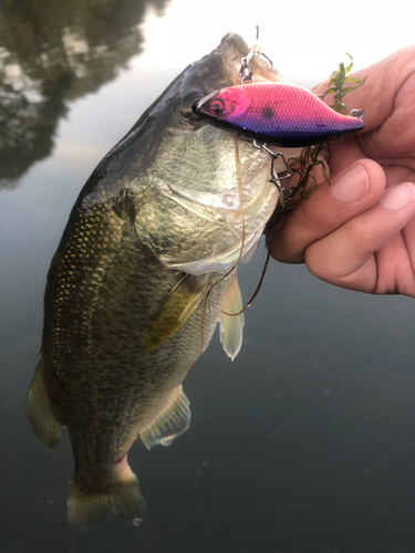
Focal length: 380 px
**Can you tell me whether the green weed sprig or the fishing lure is closer to the camera? Reply in plain English.**
the fishing lure

**how long the fishing lure in real life
Reply in plain English.**
5.4 cm.

**The fishing lure less wide than 0.91 cm? Answer yes or no.**
no

